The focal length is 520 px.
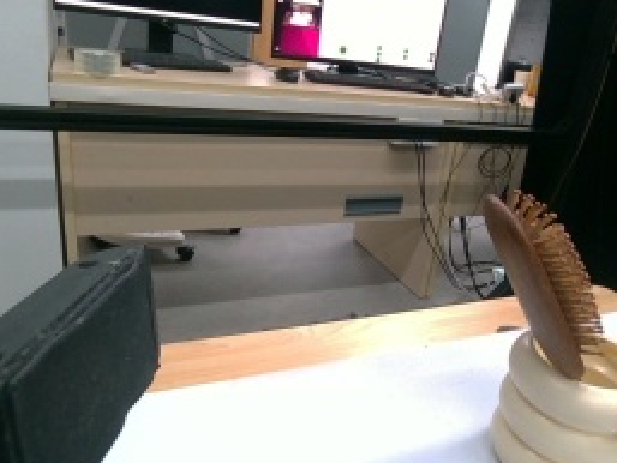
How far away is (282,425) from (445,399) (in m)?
0.151

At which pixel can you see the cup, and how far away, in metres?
(572,428), 0.338 metres

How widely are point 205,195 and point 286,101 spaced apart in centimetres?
35.0

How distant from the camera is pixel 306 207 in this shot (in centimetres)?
163.3

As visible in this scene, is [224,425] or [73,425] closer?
[73,425]

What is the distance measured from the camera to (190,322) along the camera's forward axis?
1656 millimetres

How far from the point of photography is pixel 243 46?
1.898m

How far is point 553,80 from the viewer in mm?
1403

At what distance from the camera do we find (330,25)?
175.0 centimetres

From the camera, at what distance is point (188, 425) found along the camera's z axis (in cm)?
40.8

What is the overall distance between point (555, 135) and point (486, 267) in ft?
2.332

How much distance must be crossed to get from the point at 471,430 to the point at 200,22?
1573 mm

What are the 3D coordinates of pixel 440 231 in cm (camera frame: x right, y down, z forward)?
(47.3, 0.0, 183.2)

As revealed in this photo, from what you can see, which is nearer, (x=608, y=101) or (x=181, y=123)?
(x=181, y=123)

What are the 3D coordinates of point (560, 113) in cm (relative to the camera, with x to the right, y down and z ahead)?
(72.6, -33.9, 144.4)

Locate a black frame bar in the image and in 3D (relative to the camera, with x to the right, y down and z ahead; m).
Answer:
(198,121), at (-0.222, -0.225, 1.078)

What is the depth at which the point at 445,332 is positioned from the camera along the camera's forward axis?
0.593 m

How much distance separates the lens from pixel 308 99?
143.8 centimetres

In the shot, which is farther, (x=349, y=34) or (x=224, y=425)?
(x=349, y=34)
